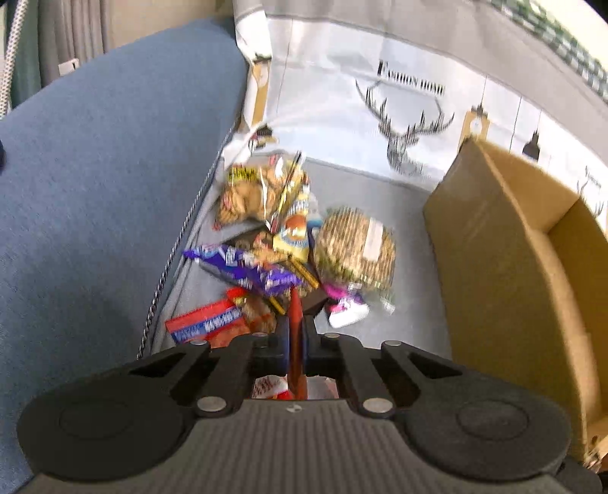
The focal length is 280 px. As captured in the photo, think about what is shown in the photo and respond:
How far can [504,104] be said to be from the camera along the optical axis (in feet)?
1.283

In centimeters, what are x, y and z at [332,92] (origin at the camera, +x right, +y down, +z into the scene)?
(6.2, -27.7, 42.9)

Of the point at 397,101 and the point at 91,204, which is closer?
the point at 91,204

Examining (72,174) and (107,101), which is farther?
(107,101)

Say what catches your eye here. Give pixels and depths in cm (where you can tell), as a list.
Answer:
- round grain cake pack (355, 247): 25.7 cm
- purple wrapper (247, 271): 22.2 cm
- cookie bag (250, 193): 28.3 cm
- dark red snack packet (295, 334)

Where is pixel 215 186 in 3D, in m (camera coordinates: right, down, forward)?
(-0.090, -0.075, 0.302)

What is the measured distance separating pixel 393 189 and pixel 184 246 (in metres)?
0.285

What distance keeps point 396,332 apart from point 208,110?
282 mm

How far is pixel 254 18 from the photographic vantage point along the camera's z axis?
30.3 centimetres

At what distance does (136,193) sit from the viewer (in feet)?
0.488

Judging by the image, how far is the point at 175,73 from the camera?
205mm

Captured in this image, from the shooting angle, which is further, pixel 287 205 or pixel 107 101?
pixel 287 205

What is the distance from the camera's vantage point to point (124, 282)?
14.1 centimetres

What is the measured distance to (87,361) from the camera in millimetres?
102

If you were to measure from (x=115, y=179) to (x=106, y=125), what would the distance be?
4.1 cm

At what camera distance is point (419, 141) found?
45.5 cm

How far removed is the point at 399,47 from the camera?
373 millimetres

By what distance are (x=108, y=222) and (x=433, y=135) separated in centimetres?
51.6
